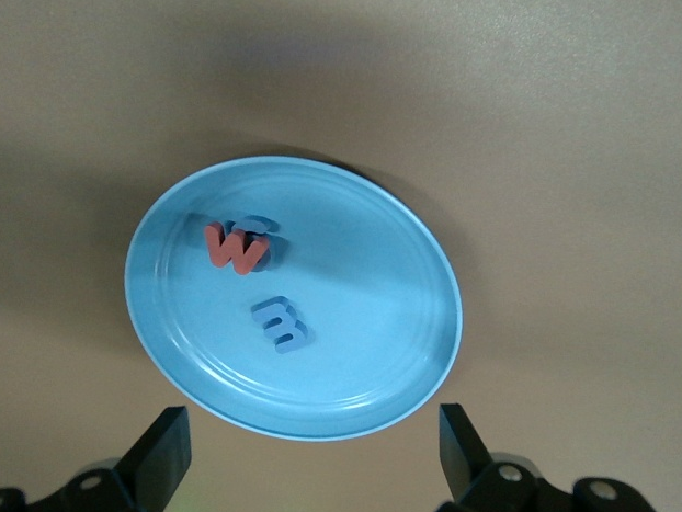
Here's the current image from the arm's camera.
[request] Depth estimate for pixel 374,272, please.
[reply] 24.5cm
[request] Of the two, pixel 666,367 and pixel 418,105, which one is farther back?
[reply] pixel 666,367
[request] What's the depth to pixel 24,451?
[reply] 37.8cm
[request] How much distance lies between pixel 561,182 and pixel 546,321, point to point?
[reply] 8.7cm
